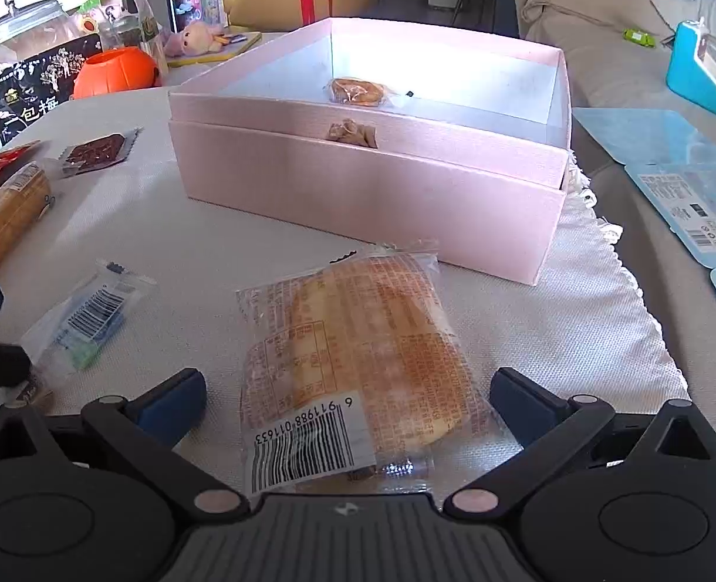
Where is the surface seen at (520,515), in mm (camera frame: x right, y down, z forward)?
(23, 32, 53)

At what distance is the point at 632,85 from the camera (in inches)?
26.18

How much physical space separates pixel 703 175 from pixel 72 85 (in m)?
0.999

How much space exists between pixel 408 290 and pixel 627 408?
95 millimetres

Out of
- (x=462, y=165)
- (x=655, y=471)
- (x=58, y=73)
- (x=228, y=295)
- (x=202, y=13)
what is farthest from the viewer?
(x=202, y=13)

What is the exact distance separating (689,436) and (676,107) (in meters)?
0.823

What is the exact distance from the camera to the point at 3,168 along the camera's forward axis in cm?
26.3

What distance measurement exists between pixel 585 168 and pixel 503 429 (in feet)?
1.838

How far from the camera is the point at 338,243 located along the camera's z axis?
0.207 metres

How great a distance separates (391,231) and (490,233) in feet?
0.148

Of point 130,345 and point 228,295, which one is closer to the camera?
point 130,345

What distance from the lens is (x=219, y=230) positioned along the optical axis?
0.216 metres

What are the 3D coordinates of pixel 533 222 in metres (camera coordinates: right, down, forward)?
(0.070, -0.027, 0.164)

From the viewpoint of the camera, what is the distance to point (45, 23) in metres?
0.563

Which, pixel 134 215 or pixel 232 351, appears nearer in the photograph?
pixel 232 351

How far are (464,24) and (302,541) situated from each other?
135.86 inches

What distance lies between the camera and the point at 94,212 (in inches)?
9.24

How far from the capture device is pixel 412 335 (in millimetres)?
132

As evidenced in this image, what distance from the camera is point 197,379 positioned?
0.127 m

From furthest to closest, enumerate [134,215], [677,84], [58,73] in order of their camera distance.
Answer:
[677,84], [58,73], [134,215]

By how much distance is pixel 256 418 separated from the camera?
128 mm

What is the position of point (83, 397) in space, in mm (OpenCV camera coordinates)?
(-108, 43, 144)

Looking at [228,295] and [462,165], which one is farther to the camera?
[228,295]
